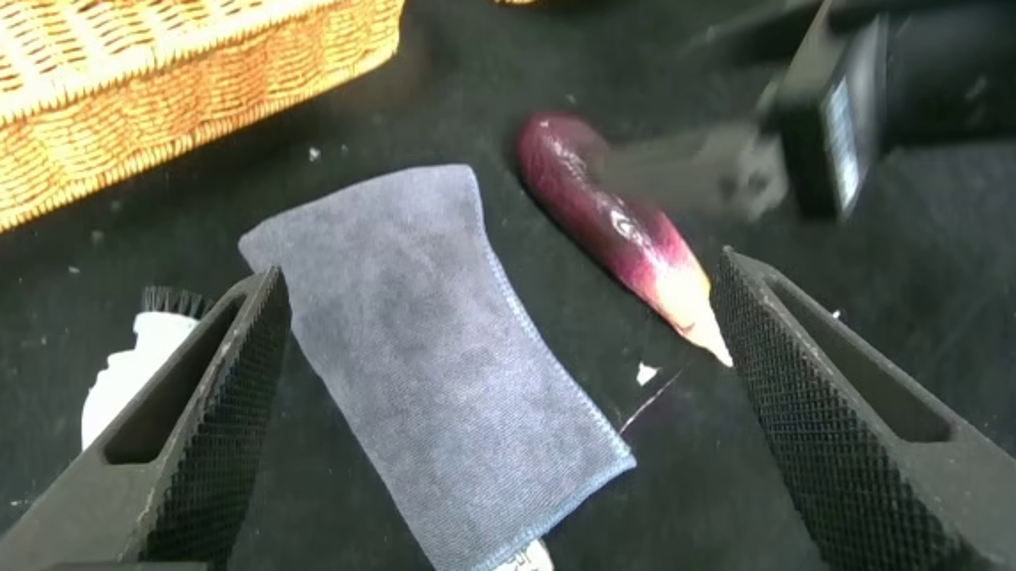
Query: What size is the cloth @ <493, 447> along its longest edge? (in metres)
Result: It's about 0.167 metres long.
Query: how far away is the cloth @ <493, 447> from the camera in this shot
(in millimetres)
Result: 238 millimetres or so.
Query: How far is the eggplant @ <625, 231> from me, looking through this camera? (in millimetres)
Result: Close to 288 millimetres.
